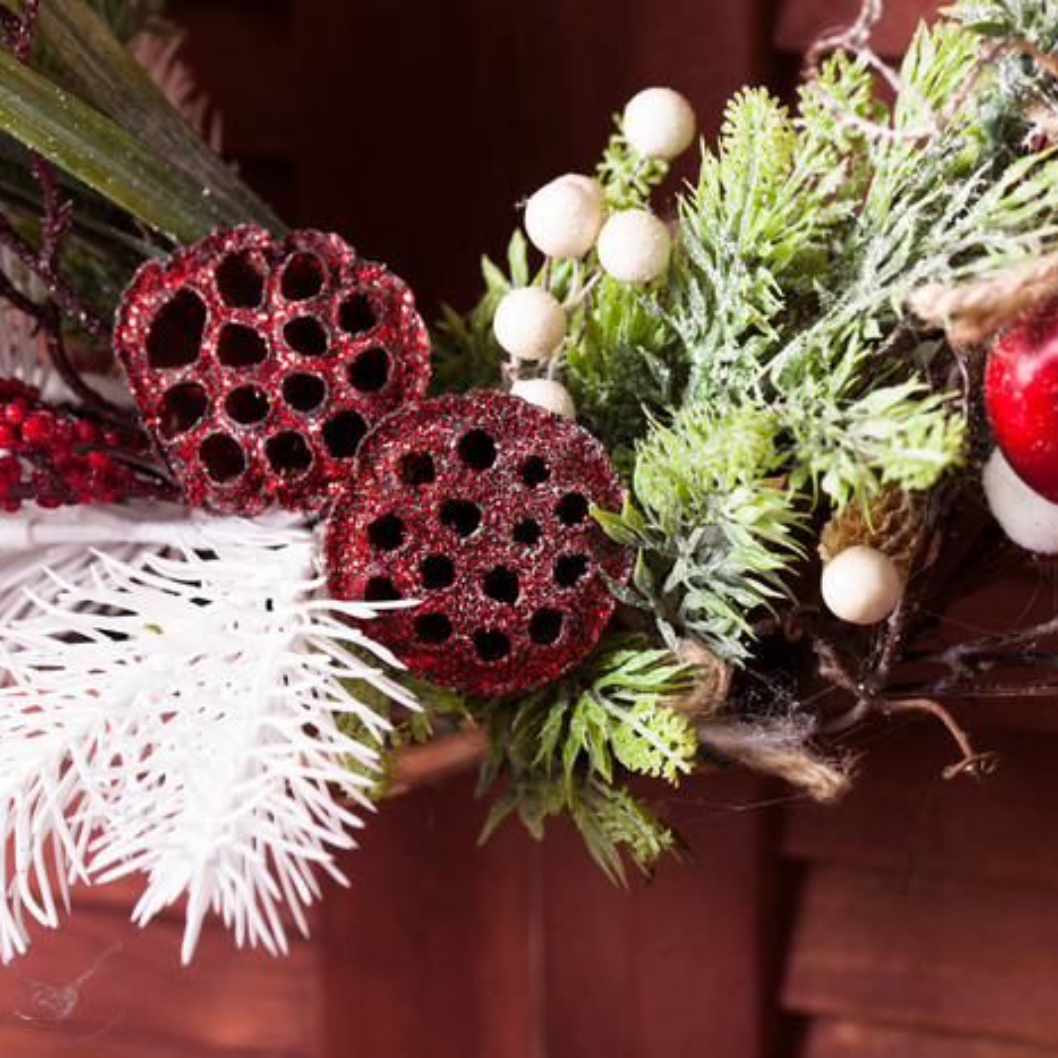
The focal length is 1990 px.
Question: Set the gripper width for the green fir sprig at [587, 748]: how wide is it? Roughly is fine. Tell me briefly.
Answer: I'd put it at 4 centimetres.

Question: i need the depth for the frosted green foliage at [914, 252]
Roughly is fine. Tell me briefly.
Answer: The frosted green foliage at [914, 252] sits about 36 centimetres away.

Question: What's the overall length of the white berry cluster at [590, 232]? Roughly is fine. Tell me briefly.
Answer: About 7 centimetres.

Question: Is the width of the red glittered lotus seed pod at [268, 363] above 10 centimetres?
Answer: No.

